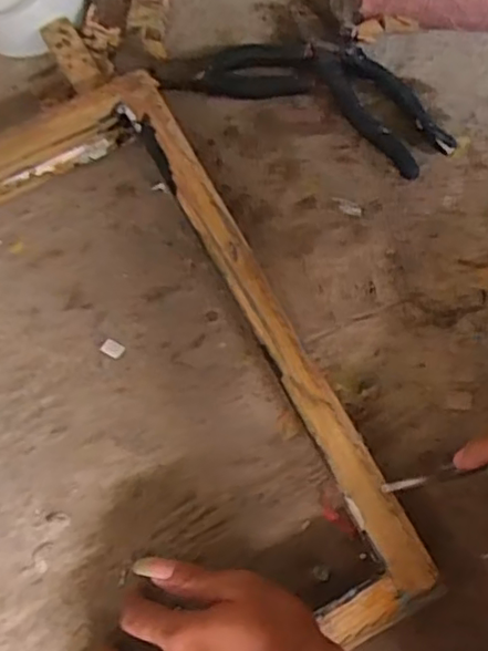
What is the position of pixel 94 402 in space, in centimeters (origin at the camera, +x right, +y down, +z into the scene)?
(-11.3, 6.0, 51.3)

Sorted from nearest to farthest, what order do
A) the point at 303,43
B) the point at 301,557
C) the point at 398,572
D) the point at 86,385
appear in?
the point at 398,572 < the point at 301,557 < the point at 86,385 < the point at 303,43

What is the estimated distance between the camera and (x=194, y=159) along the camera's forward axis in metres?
0.523

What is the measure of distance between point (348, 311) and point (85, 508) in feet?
0.820

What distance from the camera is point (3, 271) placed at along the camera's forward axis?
54.4 centimetres

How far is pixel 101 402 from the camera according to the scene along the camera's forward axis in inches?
20.17

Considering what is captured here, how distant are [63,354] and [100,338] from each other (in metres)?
0.030

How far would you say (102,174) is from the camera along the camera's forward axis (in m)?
0.569

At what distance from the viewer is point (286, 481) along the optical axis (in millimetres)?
473

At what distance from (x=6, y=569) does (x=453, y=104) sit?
1.682 feet

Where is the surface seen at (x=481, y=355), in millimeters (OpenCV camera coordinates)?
(185, 24, 500)

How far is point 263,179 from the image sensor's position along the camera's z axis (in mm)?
564

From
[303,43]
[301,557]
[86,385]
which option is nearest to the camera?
[301,557]

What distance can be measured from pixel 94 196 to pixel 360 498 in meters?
0.327

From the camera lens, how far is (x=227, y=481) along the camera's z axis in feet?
1.577

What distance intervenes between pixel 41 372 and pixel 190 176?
7.45 inches

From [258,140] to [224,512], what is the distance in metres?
0.310

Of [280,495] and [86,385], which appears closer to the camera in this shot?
[280,495]

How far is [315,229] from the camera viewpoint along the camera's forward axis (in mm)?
545

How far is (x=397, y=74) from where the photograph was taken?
0.593 meters

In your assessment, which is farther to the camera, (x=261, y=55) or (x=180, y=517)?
(x=261, y=55)

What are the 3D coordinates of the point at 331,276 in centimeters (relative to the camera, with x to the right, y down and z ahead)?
(7.1, -3.8, 53.4)

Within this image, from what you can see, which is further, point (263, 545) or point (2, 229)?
point (2, 229)
